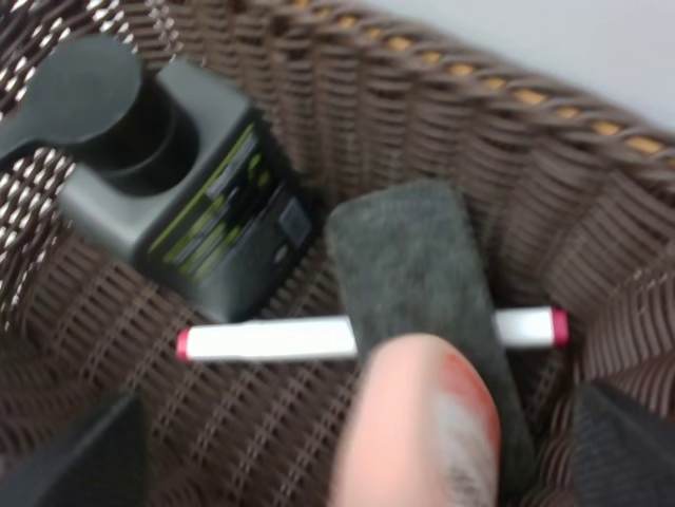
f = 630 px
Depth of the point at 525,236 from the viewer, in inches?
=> The point at 525,236 sits about 9.8 inches away.
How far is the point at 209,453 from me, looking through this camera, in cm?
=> Maybe 27.9 centimeters.
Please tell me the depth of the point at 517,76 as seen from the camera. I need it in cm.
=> The depth is 20.5 centimeters.
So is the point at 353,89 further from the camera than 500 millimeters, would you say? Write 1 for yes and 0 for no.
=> 0
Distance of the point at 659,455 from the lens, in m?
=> Roughly 0.088 meters.
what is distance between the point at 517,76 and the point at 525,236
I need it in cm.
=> Just about 6.7 centimeters.
